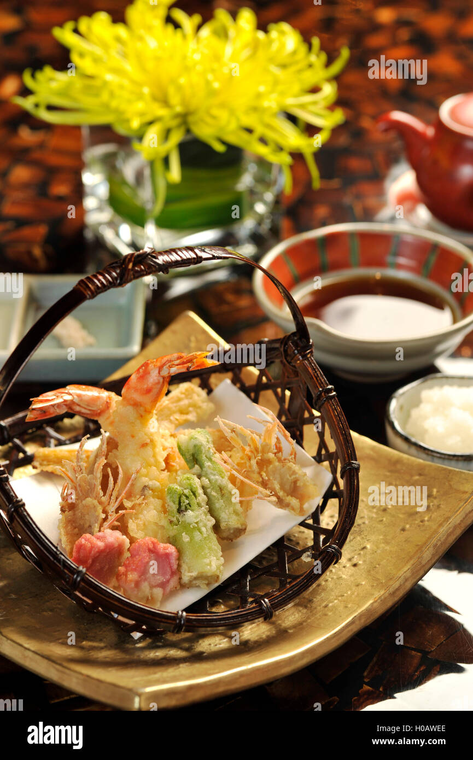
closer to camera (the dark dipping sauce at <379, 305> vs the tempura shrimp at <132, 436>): the tempura shrimp
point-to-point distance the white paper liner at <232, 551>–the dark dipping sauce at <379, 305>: 0.245 meters
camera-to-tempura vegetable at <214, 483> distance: 0.570 meters
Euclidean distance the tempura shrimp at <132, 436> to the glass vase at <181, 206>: 0.278 meters
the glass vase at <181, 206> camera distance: 0.818 meters
